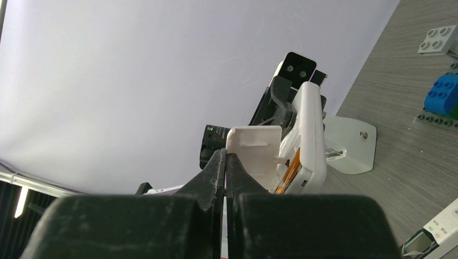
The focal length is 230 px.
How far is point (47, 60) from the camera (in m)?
0.649
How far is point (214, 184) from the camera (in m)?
0.090
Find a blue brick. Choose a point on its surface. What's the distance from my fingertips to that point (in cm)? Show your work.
Where the fingertips would meet: pixel (225, 156), depth ≈ 14.9 cm
Blue brick: pixel (441, 100), depth ≈ 34.8 cm
Ahead = object depth - fingertip depth = 34.8 - 14.9 = 19.9 cm
Right of the fingertips ≈ 32.1 cm
Down from the fingertips ≈ -6.2 cm
Total distance = √(ahead² + right² + down²) = √(19.9² + 32.1² + (-6.2)²) = 38.3 cm
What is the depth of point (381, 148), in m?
0.480
